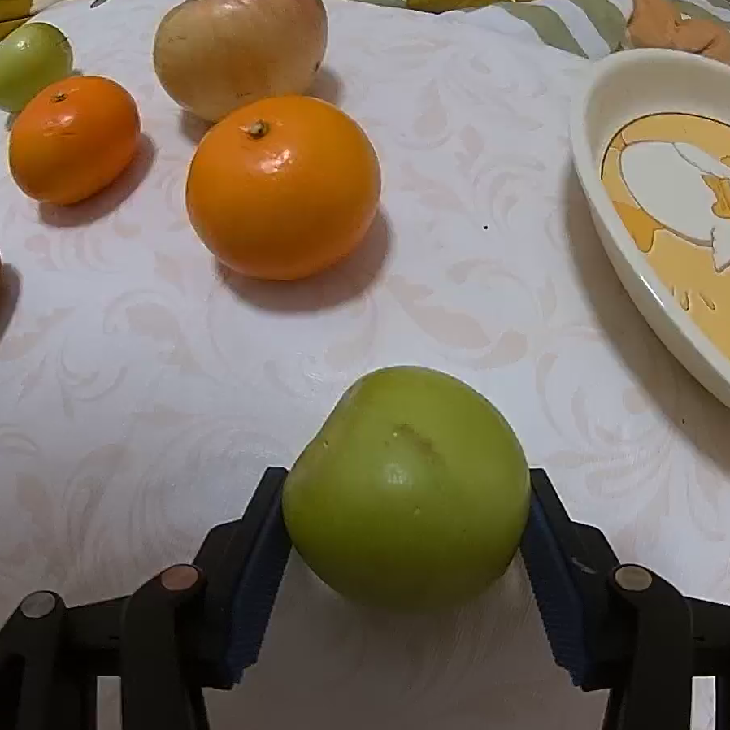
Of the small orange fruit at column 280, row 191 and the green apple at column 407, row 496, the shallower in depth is the green apple.
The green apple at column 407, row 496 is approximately forty-five millimetres in width.
